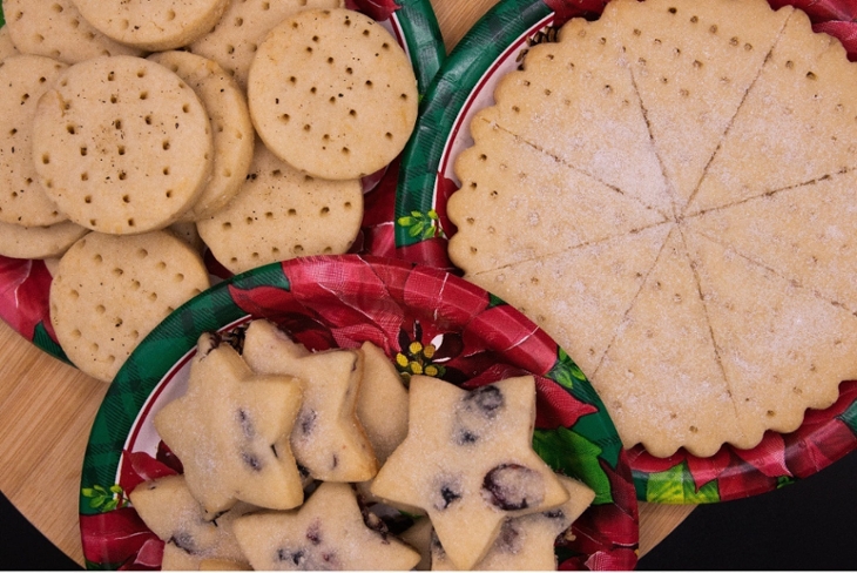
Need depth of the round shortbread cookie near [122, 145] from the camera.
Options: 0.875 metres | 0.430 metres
0.430 metres
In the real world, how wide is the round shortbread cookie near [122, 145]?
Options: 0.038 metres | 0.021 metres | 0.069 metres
0.069 metres
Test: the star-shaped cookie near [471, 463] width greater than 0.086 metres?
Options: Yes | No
No
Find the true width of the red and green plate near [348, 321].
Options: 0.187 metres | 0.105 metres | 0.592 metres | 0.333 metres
0.187 metres
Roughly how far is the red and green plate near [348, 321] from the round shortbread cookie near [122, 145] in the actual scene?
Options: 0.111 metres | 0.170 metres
0.111 metres
